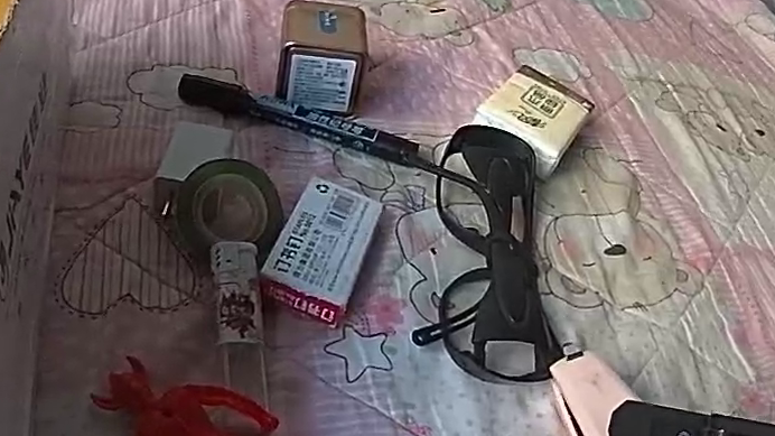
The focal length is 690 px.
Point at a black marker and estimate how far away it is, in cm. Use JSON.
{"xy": [300, 118], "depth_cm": 35.7}
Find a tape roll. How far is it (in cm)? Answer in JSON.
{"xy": [227, 207], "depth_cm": 30.4}
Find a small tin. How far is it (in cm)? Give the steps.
Pixel: (325, 56)
Edges: (279, 52), (367, 63)
Size in the image = sqrt((367 - 279)^2 + (63 - 52)^2) = 89 px
Physical size ≈ 4.6 cm
Depth = focal length * physical size / size in the image = 690 * 4.6 / 89 = 35.7 cm
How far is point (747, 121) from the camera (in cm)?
50.1
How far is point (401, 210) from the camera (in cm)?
33.9
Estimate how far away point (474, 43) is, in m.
0.46
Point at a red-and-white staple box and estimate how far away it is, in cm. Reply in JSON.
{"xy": [323, 252], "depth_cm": 29.4}
